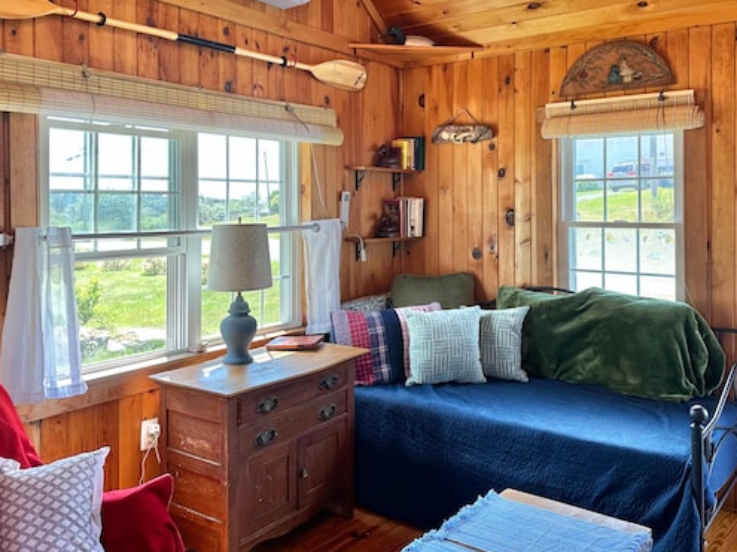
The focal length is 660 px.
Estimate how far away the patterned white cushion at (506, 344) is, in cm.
319.1
